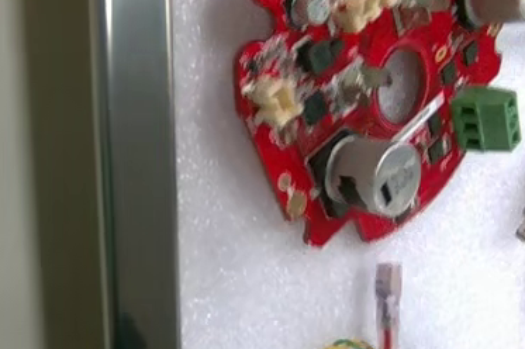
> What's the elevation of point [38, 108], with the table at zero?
0.0 in
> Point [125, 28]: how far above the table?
1.2 in
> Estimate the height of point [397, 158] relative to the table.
1.2 in
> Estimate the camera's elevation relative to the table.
4.5 in
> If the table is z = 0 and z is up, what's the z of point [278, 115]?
0.8 in
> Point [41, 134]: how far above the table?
0.0 in
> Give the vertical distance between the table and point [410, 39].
0.7 in
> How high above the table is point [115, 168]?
1.2 in
